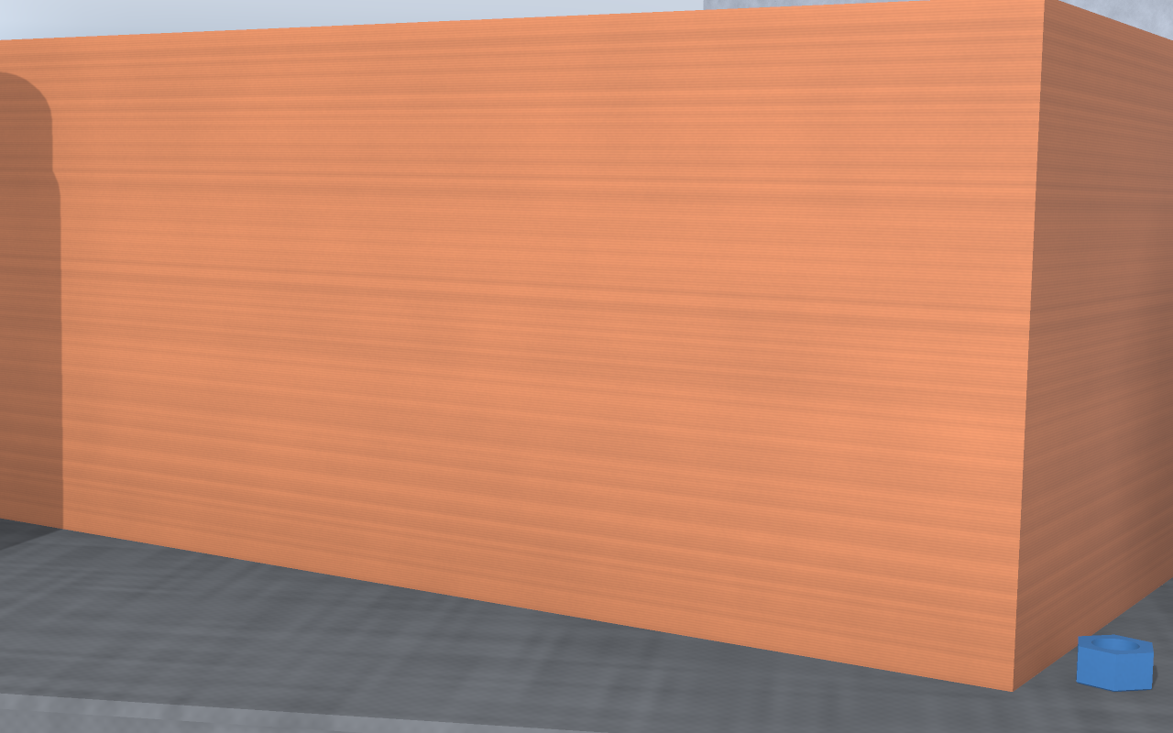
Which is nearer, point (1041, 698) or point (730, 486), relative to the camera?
point (1041, 698)

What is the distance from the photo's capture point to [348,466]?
0.38m

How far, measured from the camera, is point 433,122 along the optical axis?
14.24 inches

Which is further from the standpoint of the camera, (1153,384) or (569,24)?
(1153,384)

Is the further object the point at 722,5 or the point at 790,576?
the point at 722,5

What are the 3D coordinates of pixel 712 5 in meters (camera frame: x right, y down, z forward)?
(0.435, -1.247, 6.002)

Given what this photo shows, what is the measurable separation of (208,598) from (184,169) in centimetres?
10.2

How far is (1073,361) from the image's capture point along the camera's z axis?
322 mm

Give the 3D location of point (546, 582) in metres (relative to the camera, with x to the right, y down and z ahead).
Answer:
(-0.008, 0.044, 0.355)

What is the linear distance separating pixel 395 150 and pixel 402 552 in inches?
3.38

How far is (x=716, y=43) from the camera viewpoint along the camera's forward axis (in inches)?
12.83

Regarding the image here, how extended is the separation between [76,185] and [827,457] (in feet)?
0.67

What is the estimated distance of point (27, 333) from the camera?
1.419 feet

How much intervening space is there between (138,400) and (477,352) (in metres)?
0.10

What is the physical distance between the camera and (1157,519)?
38.6 cm

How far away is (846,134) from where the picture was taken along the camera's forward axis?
0.31 meters

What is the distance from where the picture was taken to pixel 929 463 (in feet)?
1.01

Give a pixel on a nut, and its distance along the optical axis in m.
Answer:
(1114, 662), 0.305 m
